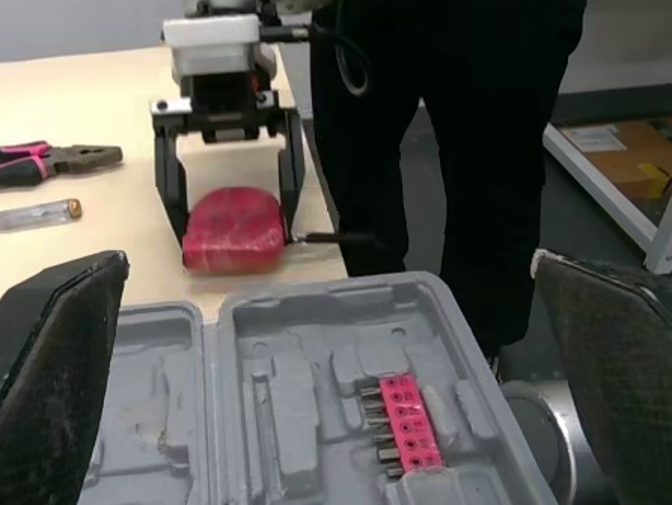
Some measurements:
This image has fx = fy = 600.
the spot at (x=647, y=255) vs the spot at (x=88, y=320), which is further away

The spot at (x=647, y=255).

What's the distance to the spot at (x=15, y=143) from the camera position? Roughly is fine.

About 18 inches.

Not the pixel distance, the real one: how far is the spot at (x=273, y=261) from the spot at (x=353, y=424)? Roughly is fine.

About 4 inches.

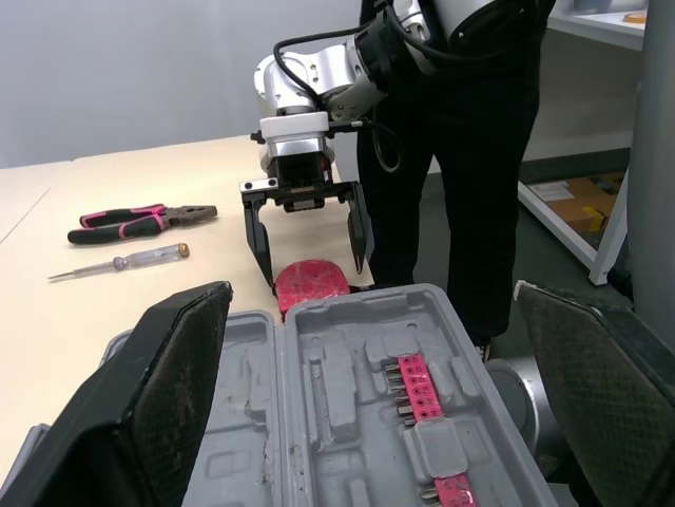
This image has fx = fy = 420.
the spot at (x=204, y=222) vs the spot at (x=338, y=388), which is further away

The spot at (x=204, y=222).

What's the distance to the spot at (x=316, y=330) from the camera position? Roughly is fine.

About 12 inches.

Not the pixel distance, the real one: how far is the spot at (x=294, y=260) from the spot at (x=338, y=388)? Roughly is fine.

About 6 inches.

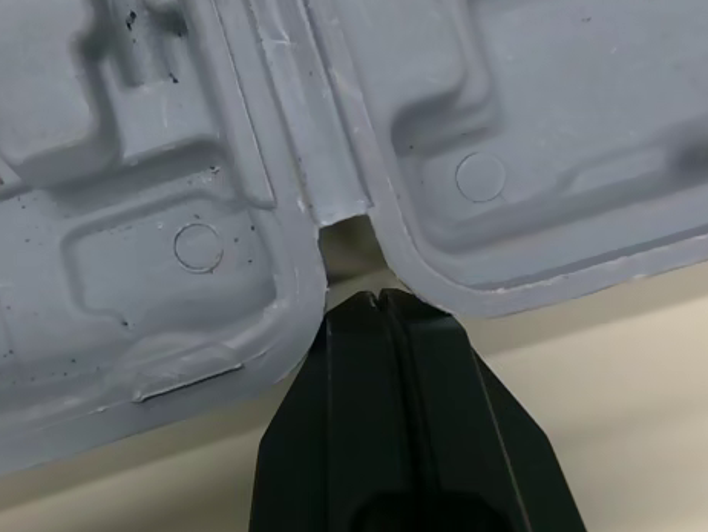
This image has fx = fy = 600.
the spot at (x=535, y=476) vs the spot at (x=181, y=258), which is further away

The spot at (x=181, y=258).

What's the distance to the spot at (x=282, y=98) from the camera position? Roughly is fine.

About 3 inches.

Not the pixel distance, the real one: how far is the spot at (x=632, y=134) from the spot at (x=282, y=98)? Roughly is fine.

About 2 inches.

